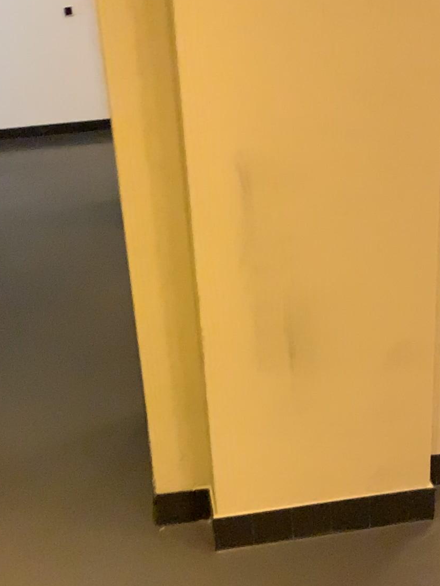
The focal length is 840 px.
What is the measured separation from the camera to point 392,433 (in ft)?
6.80

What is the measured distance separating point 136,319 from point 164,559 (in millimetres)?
606

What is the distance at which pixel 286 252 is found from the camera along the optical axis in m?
1.83

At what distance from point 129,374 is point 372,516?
1.17m

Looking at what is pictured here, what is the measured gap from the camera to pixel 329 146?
5.75 ft

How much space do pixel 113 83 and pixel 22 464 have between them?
4.03ft

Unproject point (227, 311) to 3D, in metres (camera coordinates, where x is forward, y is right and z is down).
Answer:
(1.86, 0.02, 0.04)

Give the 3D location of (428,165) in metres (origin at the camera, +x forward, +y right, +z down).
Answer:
(1.85, 0.46, -0.28)

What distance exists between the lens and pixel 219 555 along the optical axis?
6.81 feet

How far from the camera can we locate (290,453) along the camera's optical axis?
202 cm

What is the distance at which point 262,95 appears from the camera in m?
1.69

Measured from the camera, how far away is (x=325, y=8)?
5.41ft

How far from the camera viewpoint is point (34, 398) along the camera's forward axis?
9.52 ft

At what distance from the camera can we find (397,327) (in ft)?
6.47

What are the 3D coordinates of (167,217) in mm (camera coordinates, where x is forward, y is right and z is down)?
(1872, -116, -169)
